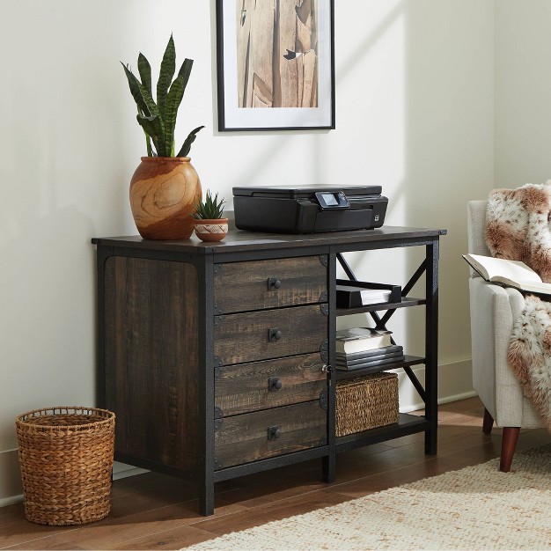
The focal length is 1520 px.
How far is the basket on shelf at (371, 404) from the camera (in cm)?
512.3
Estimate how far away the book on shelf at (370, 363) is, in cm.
511.4
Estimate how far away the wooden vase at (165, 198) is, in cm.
456.6
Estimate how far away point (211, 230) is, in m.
4.42
